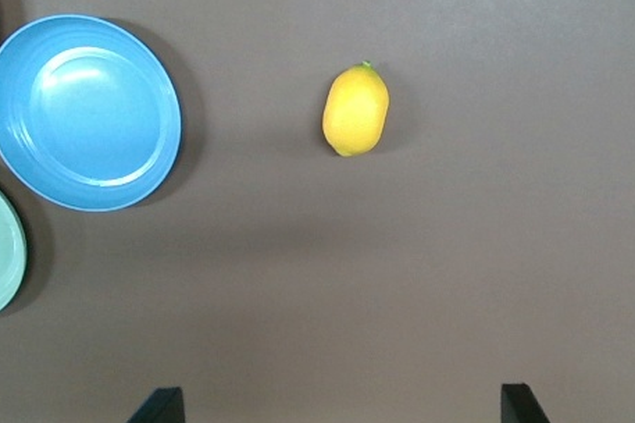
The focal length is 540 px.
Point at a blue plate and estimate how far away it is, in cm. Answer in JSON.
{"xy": [81, 105], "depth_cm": 55.3}
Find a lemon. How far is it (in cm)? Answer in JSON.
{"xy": [356, 107], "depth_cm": 49.9}
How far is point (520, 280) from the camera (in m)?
0.605
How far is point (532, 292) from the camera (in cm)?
60.9
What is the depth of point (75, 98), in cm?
55.2
